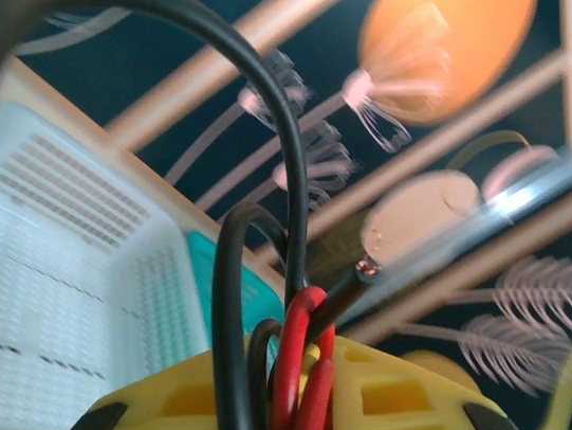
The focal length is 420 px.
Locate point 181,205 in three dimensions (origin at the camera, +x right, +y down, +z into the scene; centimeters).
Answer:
(-16.0, -1.4, 63.5)

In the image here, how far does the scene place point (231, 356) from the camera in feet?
0.20

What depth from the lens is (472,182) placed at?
0.82 metres

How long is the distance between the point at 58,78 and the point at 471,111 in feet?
1.99

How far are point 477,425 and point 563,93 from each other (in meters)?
0.84

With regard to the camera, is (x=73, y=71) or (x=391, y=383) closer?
(x=391, y=383)

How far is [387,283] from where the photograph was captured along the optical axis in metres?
0.92

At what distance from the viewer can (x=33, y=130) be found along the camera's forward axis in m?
0.41

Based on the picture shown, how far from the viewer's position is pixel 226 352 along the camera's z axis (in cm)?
6.1

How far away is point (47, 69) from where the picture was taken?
44.7 centimetres

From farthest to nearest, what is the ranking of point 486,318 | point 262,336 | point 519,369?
1. point 486,318
2. point 519,369
3. point 262,336

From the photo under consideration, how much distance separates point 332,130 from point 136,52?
0.30 m

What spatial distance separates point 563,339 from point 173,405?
2.733 ft

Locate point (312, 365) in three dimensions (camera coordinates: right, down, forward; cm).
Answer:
(0.5, 2.9, 8.2)

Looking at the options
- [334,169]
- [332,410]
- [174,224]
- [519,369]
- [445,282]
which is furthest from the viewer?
[445,282]

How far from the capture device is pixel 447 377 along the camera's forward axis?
0.78 meters

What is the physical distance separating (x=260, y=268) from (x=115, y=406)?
735mm

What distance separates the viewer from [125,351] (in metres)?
0.46

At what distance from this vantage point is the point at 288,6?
484 mm

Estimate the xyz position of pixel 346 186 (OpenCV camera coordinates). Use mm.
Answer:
(103, -48, 720)

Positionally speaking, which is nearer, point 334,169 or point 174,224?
point 174,224

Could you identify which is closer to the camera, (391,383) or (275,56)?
(391,383)

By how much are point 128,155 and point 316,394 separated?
0.54 metres
